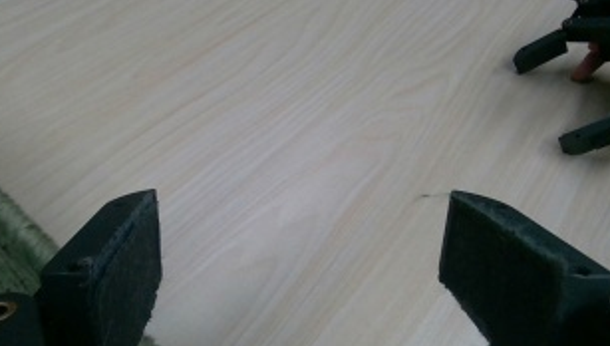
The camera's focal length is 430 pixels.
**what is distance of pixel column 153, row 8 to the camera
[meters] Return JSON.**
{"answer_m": 0.391}

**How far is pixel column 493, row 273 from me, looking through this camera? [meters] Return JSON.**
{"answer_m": 0.085}

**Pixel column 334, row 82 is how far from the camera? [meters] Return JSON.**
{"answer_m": 0.366}

